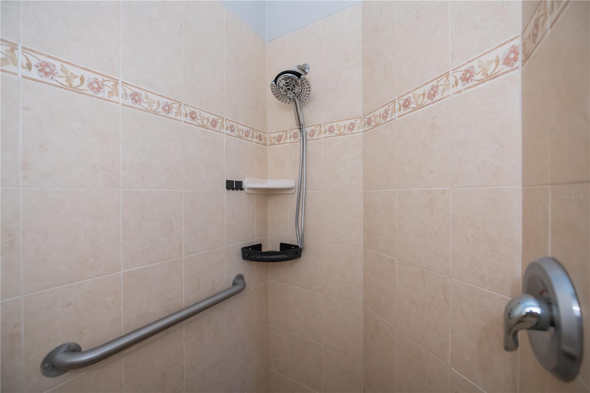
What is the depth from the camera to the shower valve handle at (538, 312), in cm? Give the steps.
Edge pixels: (553, 257), (553, 375)
True span across the view: about 19.2 cm
Span in pixels = 375 - 257 = 118 px
Focal length: about 230 px
Distance from the camera = focal length * true span / span in pixels = 230 * 19.2 / 118 = 37.4 cm
